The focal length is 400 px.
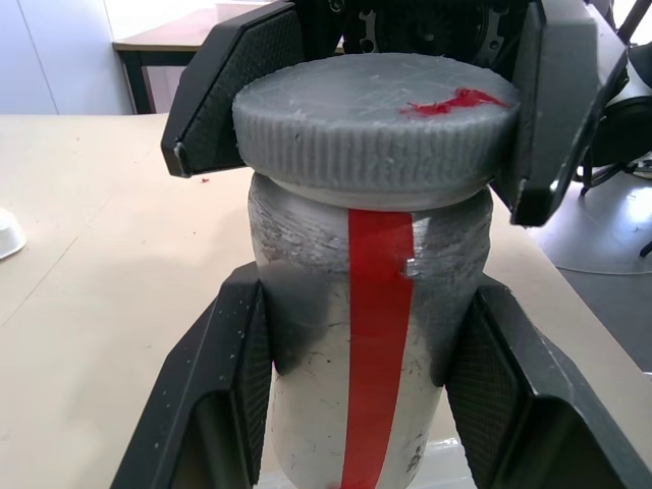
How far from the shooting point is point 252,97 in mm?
65

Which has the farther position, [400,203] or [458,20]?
[458,20]

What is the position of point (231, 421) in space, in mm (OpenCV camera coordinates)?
(-14, 27, 61)

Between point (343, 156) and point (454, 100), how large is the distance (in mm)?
21

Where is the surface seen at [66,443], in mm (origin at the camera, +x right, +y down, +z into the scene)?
(-127, 98, 196)

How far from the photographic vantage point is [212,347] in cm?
6.4

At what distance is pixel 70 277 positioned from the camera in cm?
30.7

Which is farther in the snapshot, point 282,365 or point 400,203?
point 282,365

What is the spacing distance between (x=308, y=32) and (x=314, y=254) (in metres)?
0.065

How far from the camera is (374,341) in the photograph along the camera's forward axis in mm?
67

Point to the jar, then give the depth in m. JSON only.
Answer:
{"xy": [373, 346], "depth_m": 0.068}

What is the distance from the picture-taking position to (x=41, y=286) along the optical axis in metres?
0.297

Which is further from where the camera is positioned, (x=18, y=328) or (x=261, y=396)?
(x=18, y=328)

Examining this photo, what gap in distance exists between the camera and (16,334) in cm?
25.6

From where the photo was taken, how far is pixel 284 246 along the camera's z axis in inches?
2.58

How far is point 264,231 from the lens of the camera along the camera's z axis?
6.8 cm

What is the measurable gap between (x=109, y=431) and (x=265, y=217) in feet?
0.637

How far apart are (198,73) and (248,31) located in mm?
14
